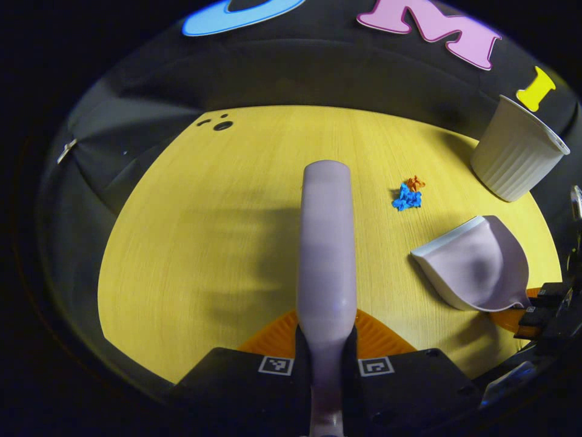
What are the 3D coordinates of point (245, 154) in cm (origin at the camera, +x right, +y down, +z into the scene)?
(-9.1, -13.9, 35.2)

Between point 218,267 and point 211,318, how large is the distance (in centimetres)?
7.6

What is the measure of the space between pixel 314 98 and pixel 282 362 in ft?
1.888

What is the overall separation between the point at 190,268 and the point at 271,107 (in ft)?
1.648

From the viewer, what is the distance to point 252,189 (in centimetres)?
29.8

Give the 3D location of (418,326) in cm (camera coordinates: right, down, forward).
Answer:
(14.8, 15.2, 16.3)

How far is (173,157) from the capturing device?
38.1cm

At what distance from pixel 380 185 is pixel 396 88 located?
0.341m

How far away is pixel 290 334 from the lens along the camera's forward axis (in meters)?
0.099

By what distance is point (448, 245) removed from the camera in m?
0.212

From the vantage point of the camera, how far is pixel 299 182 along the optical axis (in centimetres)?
30.0

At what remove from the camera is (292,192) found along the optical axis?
0.289 meters

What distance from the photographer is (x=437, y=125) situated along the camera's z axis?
40.4cm

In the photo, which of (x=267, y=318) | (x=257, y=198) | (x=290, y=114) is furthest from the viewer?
(x=290, y=114)

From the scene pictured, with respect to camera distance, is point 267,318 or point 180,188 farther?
point 180,188

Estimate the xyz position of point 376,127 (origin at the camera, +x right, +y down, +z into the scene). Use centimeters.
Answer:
(19.9, -25.8, 39.7)

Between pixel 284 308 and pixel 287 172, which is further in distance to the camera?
pixel 287 172

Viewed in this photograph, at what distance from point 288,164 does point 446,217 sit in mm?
293

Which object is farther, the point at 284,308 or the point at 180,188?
the point at 180,188

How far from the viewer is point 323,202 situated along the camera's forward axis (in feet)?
0.424

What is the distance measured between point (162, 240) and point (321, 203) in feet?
0.876

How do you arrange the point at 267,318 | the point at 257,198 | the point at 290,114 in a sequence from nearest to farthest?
the point at 267,318 → the point at 257,198 → the point at 290,114

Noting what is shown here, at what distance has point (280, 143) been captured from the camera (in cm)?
36.5
